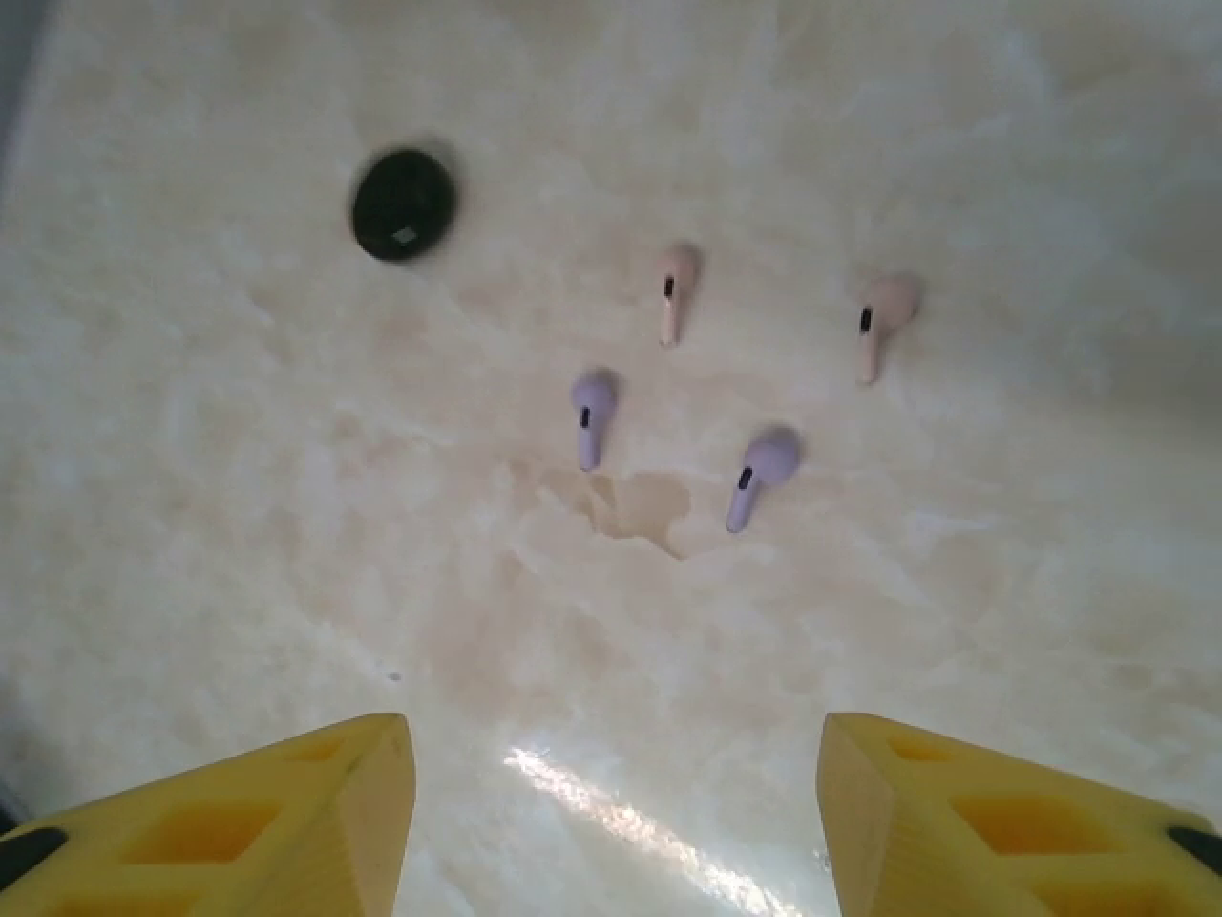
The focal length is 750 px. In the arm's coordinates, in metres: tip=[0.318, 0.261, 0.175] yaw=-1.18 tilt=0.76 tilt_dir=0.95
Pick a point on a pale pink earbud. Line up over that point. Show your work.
Pale pink earbud: pixel (892, 297)
Where the gripper would land: (845, 658)
Gap right in the image ≈ 0.022 m
Gap up in the image ≈ 0.111 m
Image right, in the arm's axes = (cos(yaw), sin(yaw)) = (cos(-1.18), sin(-1.18)) = (0.381, -0.925)
Image up, in the arm's axes = (-sin(yaw), cos(yaw)) = (0.925, 0.381)
Move = gap right × image right + gap up × image up = 0.022 × (0.381, -0.925) + 0.111 × (0.925, 0.381) = (0.111, 0.022) m
Goal = tip + move = (0.318, 0.261) + (0.111, 0.022) = (0.429, 0.283) m
Distance to move = √(0.111² + 0.022²) = 0.113 m
Lined up before moving (within 0.02 m)? 0.113 ≥ 0.02, so no
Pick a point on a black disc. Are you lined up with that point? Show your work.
Black disc: pixel (405, 201)
Where the gripper would land: (845, 658)
Gap right in the image ≈ -0.162 m
Gap up in the image ≈ 0.180 m
Image right, in the arm's axes = (cos(yaw), sin(yaw)) = (cos(-1.18), sin(-1.18)) = (0.381, -0.925)
Image up, in the arm's axes = (-sin(yaw), cos(yaw)) = (0.925, 0.381)
Move = gap right × image right + gap up × image up = -0.162 × (0.381, -0.925) + 0.180 × (0.925, 0.381) = (0.105, 0.218) m
Goal = tip + move = (0.318, 0.261) + (0.105, 0.218) = (0.423, 0.479) m
Distance to move = √(0.105² + 0.218²) = 0.242 m
Lined up (within 0.02 m)? 0.242 ≥ 0.02, so no
